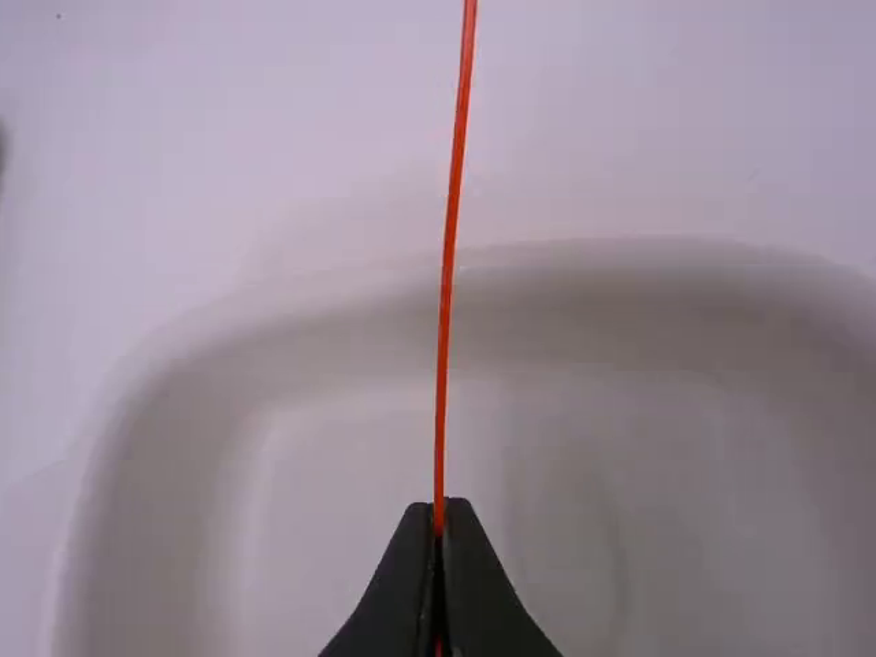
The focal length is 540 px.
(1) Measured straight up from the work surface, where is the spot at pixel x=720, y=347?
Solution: It's 1.7 cm up.
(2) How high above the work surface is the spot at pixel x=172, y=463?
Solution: Its height is 2.4 cm.
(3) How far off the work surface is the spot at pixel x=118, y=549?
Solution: Its height is 3.3 cm.
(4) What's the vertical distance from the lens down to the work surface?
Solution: The camera is at 14.9 cm.
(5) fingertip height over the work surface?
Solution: The drop is 5.3 cm.
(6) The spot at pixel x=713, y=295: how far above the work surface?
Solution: Its height is 3.0 cm.
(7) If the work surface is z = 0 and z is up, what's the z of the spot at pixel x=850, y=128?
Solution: Its height is 0.0 cm.
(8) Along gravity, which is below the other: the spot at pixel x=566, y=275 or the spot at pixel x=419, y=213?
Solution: The spot at pixel x=419, y=213 is lower.
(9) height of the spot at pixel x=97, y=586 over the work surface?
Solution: Its height is 3.7 cm.
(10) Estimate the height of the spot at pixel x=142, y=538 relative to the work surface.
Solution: Its height is 2.8 cm.
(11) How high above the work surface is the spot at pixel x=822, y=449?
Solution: Its height is 1.7 cm.
